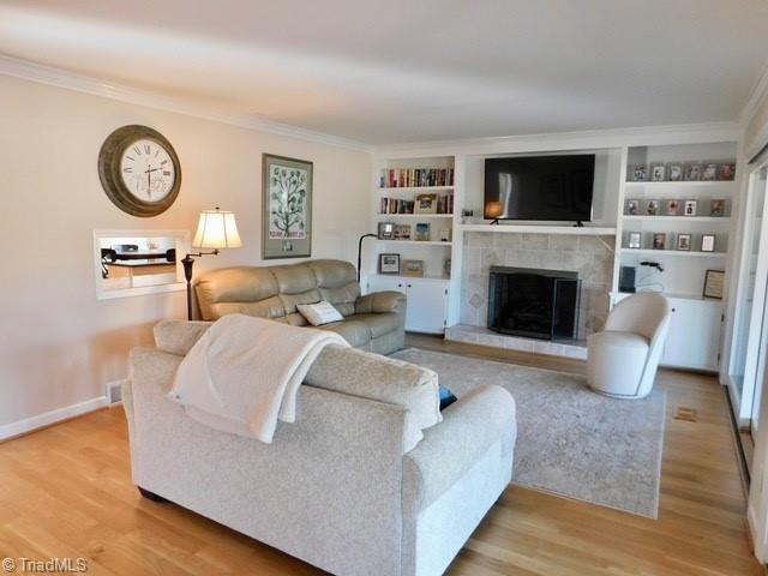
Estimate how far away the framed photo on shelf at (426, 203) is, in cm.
675.4
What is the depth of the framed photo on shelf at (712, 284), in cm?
518.0
